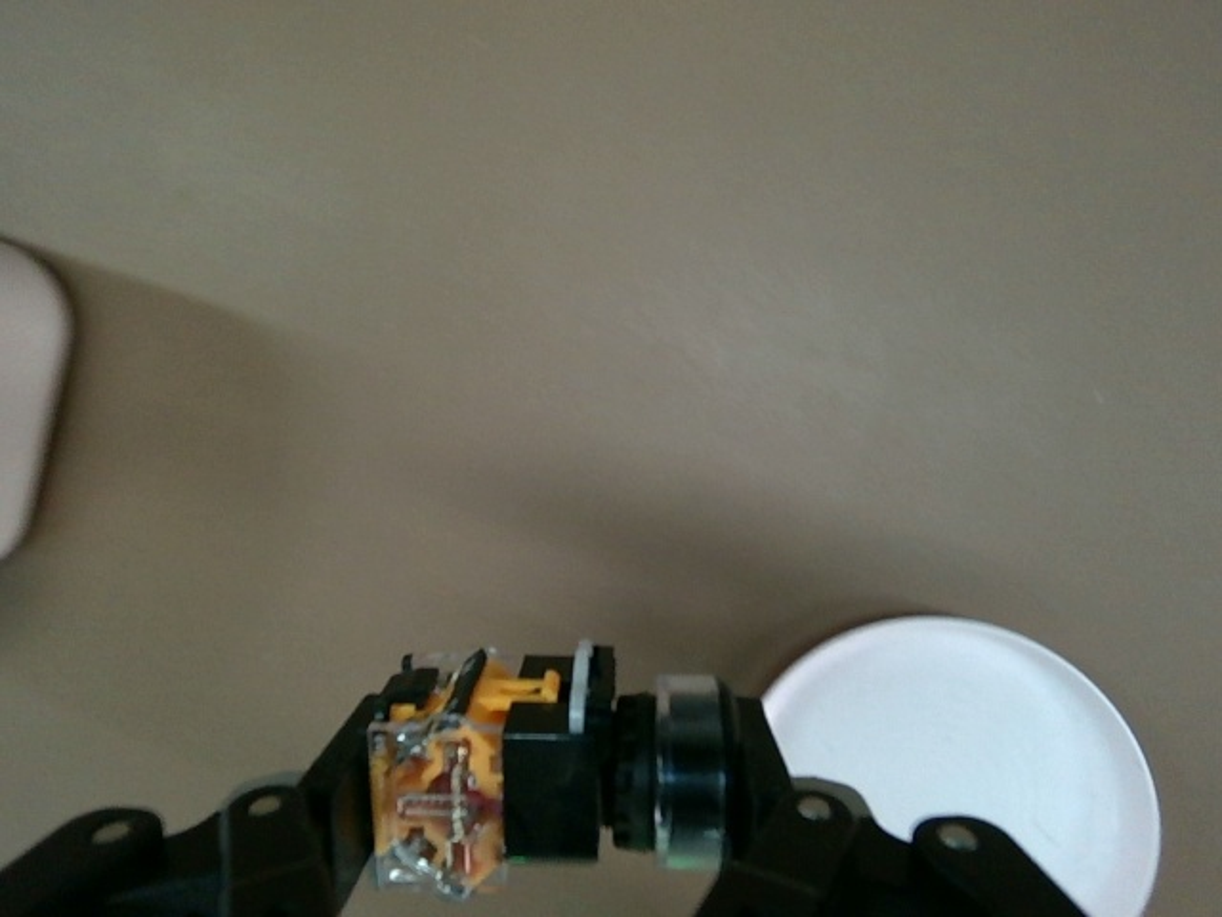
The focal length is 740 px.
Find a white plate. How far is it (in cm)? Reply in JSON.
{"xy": [936, 715], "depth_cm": 35.4}
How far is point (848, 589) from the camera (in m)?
0.361
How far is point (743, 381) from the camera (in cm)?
36.7
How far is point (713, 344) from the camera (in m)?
0.369
